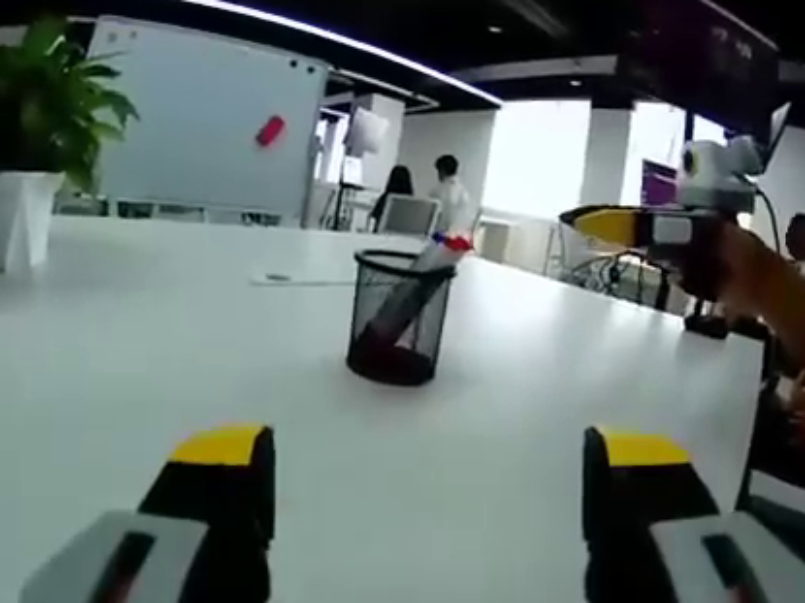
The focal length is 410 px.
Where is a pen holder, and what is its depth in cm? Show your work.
Pixel: (398, 301)
Edges: (353, 309), (440, 327)
Span in pixels = √((440 - 353)² + (327 - 309)²) = 89 px
Actual span ≈ 7.3 cm
Depth = focal length · actual span / span in pixels = 410 · 7.3 / 89 = 33.6 cm
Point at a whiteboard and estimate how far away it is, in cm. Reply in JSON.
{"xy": [204, 92], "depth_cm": 115.8}
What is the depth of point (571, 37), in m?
3.628
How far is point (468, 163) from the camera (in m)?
5.426
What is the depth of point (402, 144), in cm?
592.6
